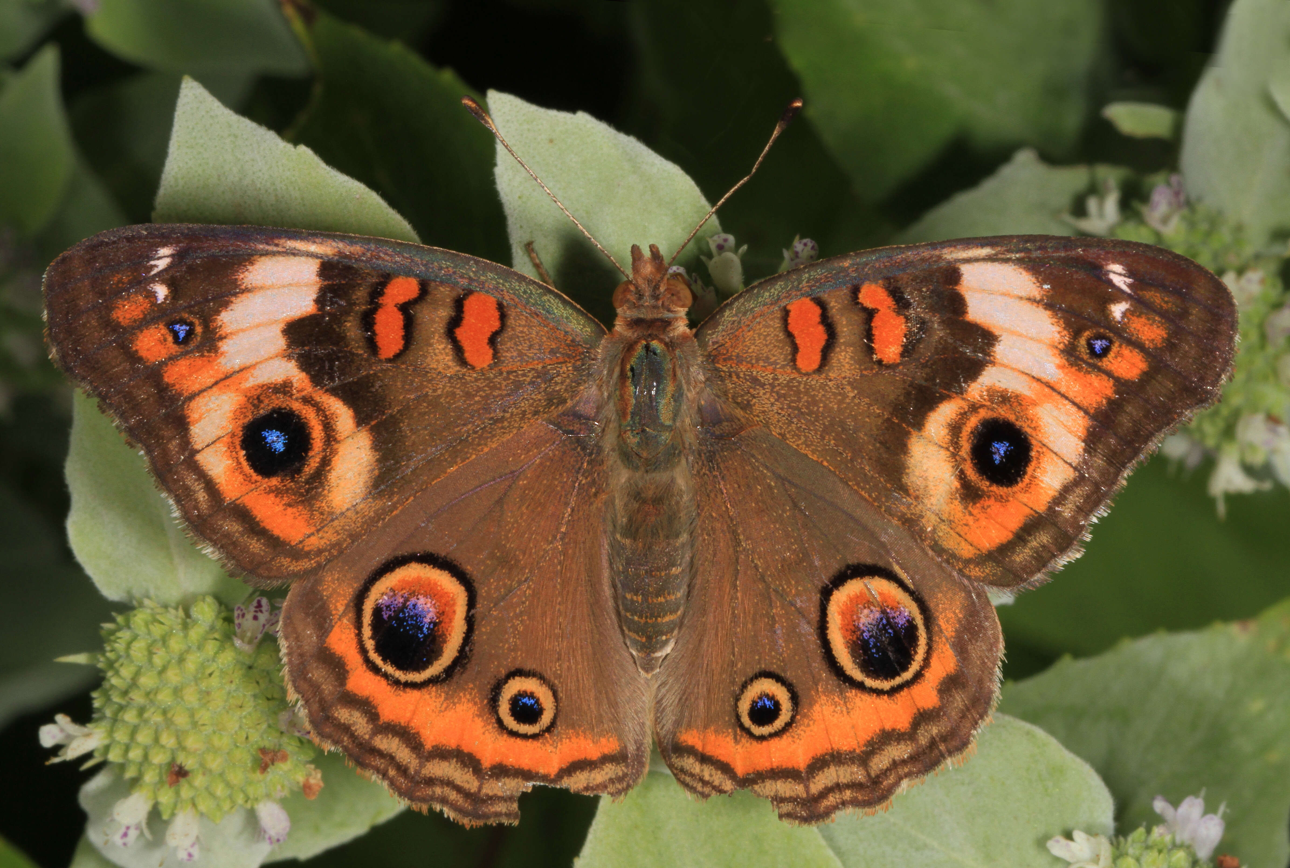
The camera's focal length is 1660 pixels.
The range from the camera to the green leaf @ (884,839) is 8.0 cm.
